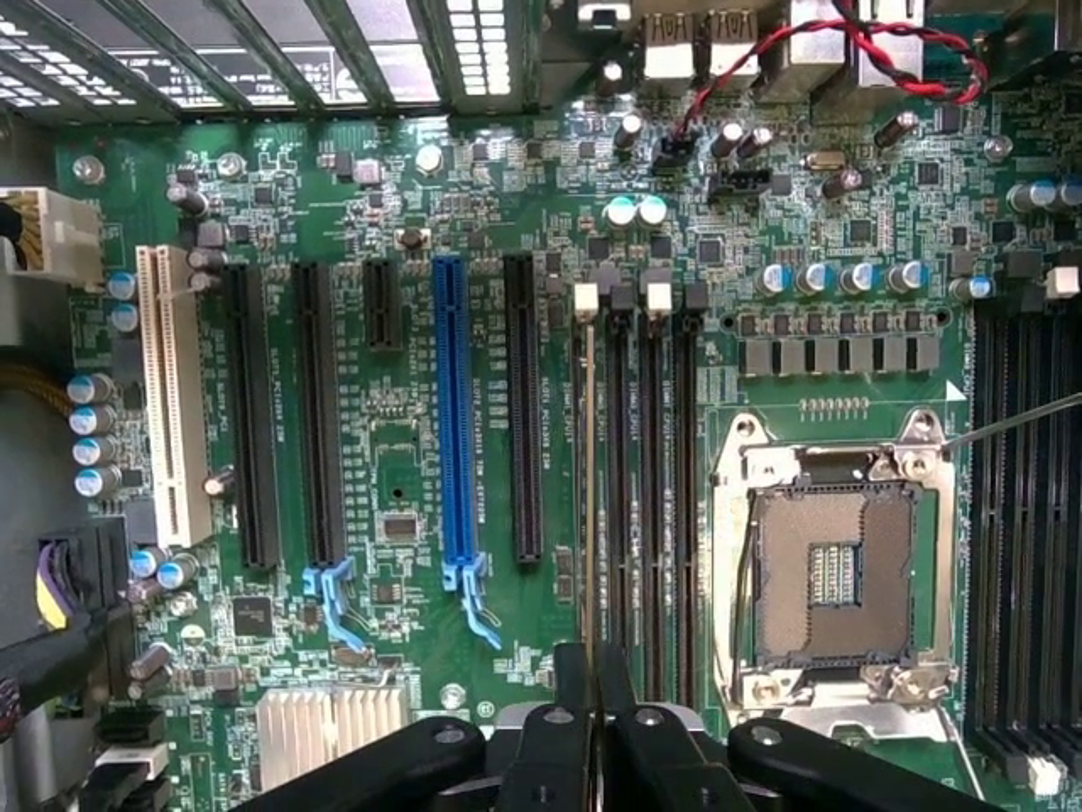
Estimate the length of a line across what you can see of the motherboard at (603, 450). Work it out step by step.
Real size ≈ 27.1 cm
Endpoints: (76, 452), (967, 449)
Size in pixels = √((967 - 76)² + (452 - 449)²) = 891 px
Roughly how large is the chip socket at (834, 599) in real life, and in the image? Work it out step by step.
Real size ≈ 5.8 cm
Endpoints: (833, 665), (836, 486)
Size in pixels = √((836 - 833)² + (665 - 486)²) = 179 px
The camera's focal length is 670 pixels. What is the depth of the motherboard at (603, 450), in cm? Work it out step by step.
Depth = focal length · real size / size in pixels = 670 · 27.1 / 891 = 20.4 cm
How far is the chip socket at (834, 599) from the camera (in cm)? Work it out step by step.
Depth = focal length · real size / size in pixels = 670 · 5.8 / 179 = 21.7 cm
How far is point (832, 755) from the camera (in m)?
0.094
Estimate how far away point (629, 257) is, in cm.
20.1
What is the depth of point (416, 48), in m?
0.187
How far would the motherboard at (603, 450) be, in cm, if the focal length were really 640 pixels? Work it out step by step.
Depth = focal length · real size / size in pixels = 640 · 27.1 / 891 = 19.5 cm
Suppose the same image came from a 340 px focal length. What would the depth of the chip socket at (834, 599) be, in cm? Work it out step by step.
Depth = focal length · real size / size in pixels = 340 · 5.8 / 179 = 11.0 cm
